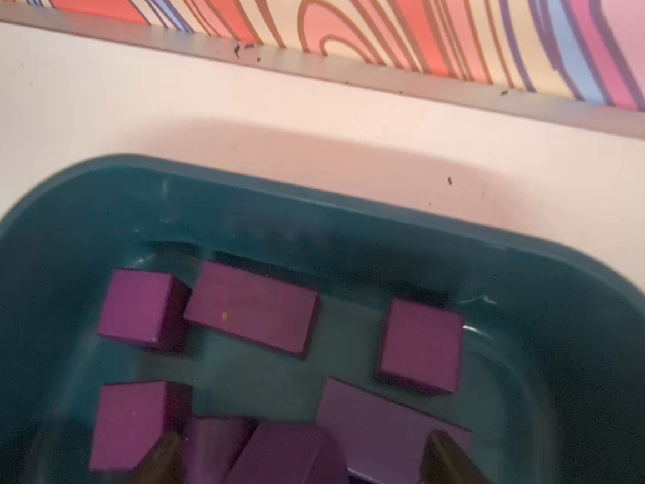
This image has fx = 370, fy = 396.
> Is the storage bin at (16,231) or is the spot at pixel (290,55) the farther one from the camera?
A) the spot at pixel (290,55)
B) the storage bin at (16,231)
A
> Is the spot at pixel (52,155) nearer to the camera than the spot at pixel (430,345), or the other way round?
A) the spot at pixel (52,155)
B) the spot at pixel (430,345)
B
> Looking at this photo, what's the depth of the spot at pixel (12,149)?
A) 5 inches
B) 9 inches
B
